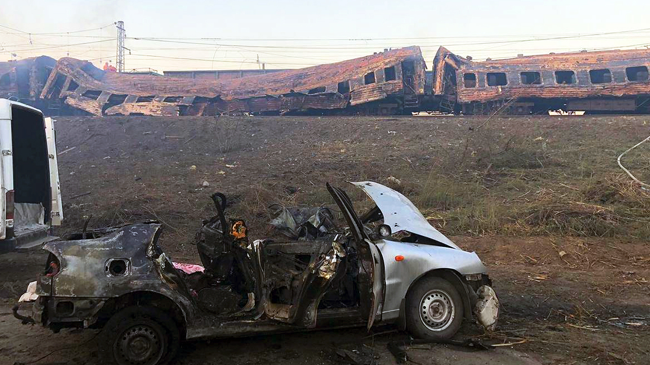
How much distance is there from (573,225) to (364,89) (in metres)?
12.0

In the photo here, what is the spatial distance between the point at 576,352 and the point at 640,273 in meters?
2.78

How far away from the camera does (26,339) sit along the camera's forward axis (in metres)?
3.58

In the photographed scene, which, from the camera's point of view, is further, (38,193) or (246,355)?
(38,193)

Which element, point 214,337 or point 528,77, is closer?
point 214,337

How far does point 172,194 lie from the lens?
8.82 metres

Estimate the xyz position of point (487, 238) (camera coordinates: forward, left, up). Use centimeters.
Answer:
(650, -250, -86)

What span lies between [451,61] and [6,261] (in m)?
16.5

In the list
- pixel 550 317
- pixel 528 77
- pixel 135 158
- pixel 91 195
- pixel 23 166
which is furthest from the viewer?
pixel 528 77

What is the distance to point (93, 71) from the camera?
21279 millimetres

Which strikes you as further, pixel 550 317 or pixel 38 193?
pixel 38 193

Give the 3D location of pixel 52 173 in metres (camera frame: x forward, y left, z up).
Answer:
(5.94, 3.87, 0.13)

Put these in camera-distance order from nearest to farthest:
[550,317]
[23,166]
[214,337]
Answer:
[214,337]
[550,317]
[23,166]

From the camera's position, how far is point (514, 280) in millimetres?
5092

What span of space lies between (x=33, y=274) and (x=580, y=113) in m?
23.3

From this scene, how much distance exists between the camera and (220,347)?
3.42 metres

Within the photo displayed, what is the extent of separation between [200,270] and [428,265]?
2198 millimetres

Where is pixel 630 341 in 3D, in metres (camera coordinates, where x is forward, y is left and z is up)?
(3.53, -2.54, -1.32)

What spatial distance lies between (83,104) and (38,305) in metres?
20.0

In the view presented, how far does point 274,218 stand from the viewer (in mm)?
4093

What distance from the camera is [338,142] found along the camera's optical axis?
12.8 meters

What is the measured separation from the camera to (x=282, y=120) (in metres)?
15.2

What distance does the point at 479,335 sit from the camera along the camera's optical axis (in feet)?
11.9
